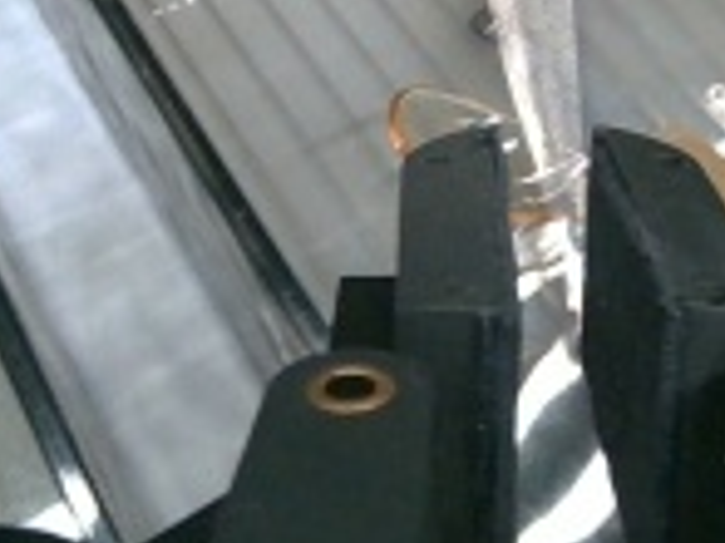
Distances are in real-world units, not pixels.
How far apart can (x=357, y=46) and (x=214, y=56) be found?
29mm

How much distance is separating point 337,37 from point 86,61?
50mm

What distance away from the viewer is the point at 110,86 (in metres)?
0.21

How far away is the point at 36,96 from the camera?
211 mm

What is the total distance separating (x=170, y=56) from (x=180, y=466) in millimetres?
82

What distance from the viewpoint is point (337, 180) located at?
0.667ft

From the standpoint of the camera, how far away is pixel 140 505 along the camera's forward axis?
178 mm

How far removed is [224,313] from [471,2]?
84 mm

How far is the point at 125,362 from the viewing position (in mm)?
188

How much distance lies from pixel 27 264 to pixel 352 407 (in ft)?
0.46

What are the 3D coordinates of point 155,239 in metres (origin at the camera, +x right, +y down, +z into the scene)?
(-0.037, -0.006, 0.198)

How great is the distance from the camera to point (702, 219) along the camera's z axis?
0.08 meters

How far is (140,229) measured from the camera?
0.652 feet

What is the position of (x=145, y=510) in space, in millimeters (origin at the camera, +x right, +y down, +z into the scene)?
(-34, 37, 178)

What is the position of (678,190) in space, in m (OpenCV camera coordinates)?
(0.027, -0.007, 0.089)

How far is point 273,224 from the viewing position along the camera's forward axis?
20.0 cm

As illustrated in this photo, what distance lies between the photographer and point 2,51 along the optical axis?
21.5 cm
